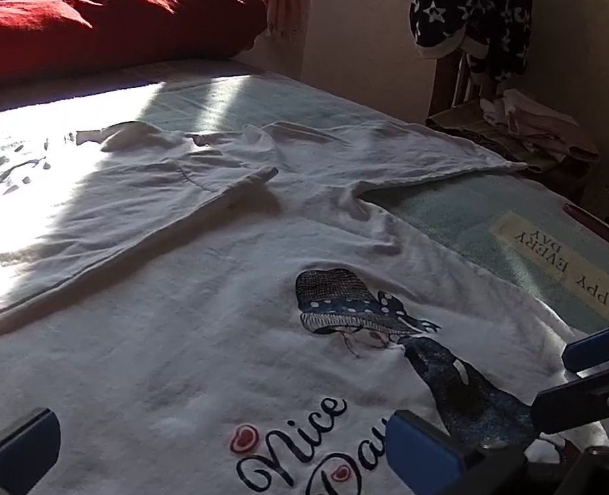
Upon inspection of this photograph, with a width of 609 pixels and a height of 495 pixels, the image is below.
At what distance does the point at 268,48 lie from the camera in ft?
6.82

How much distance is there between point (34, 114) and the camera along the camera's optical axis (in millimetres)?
476

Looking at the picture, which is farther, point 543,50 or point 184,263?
point 543,50

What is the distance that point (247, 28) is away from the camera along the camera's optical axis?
864 millimetres

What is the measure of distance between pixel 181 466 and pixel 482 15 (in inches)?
47.88

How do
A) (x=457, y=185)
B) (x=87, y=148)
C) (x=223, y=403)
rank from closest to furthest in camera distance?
(x=223, y=403)
(x=87, y=148)
(x=457, y=185)

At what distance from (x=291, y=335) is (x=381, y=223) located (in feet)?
0.49

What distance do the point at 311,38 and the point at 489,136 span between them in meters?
1.04

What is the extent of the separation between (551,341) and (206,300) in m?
0.22

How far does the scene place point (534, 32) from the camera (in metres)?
1.29

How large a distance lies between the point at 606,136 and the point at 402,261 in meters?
1.27

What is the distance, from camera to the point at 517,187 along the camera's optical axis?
1.746 ft

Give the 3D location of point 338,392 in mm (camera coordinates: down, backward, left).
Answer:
(64, -219, -16)

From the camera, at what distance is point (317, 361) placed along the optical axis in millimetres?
233

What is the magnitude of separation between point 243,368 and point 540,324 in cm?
20.5

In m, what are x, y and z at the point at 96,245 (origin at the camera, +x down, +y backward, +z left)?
(-0.003, -0.268, 0.117)

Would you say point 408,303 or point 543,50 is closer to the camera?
point 408,303

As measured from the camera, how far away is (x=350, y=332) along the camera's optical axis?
0.25 meters

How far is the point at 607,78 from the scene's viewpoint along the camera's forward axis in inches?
47.10

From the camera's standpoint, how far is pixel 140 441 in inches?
6.87

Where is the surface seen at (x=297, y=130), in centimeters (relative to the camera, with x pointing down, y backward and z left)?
(-12.2, -51.5, 0.5)

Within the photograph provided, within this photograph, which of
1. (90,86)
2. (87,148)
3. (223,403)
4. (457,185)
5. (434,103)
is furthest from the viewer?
(434,103)

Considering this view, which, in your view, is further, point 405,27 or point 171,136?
point 405,27
